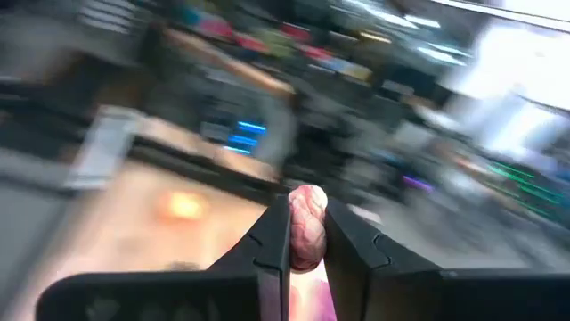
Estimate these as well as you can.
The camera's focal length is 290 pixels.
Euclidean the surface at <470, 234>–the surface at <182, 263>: 4.344 m
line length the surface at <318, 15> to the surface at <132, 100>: 3.538 m
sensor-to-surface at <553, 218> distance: 3.636 m
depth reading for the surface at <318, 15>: 3.563 m
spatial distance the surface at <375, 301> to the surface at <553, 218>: 4.988 m
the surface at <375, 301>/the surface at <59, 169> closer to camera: the surface at <375, 301>
